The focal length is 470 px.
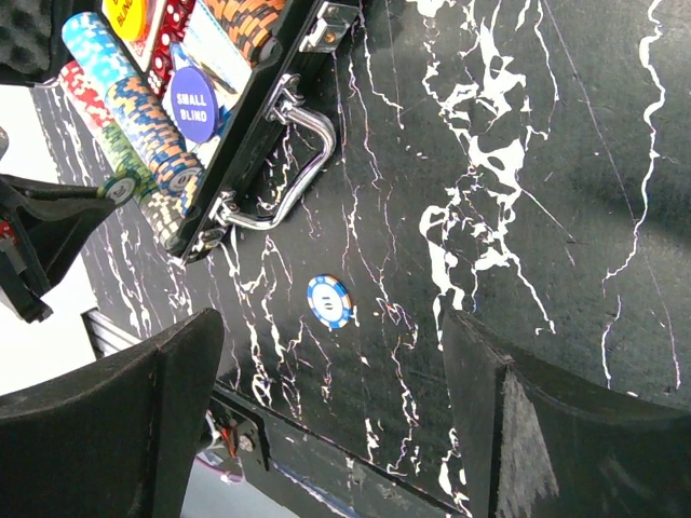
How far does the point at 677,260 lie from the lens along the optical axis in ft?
0.608

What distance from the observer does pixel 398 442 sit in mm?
337

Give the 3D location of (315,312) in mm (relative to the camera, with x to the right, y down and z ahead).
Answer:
(-22, 39, 345)

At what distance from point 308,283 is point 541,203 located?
0.595 ft

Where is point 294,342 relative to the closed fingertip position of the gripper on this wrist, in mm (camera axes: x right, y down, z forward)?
(-37, 49, 234)

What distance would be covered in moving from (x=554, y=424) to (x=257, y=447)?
1.529 feet

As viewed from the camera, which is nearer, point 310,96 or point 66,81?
point 310,96

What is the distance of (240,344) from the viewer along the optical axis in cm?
44.2

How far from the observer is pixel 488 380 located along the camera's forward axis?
0.096m

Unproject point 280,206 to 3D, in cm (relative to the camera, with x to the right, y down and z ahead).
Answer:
(-4.5, -3.6, 32.2)

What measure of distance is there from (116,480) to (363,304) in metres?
0.238

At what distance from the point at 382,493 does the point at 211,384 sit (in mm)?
288

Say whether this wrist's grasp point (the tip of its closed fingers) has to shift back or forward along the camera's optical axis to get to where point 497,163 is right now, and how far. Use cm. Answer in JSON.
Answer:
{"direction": "forward", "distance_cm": 7.3}

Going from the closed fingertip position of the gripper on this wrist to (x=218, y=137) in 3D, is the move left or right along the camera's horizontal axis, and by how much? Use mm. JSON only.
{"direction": "left", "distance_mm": 77}

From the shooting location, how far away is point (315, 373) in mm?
378

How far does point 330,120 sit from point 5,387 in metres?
0.655

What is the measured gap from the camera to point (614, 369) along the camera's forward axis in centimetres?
21.6

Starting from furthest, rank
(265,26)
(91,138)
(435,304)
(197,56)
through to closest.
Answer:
1. (91,138)
2. (197,56)
3. (435,304)
4. (265,26)

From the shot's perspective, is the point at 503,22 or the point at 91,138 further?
the point at 91,138

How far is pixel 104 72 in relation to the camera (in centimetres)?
35.4

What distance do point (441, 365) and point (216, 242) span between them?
0.196 meters

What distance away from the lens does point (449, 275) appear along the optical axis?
261 millimetres

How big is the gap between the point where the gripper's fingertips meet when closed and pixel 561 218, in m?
0.126

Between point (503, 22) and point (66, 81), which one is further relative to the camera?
point (66, 81)

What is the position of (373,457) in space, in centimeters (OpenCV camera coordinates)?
(2.1, 15.5, 36.4)

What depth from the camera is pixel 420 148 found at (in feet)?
0.810

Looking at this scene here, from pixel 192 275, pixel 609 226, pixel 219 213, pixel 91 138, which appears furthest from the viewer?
pixel 91 138
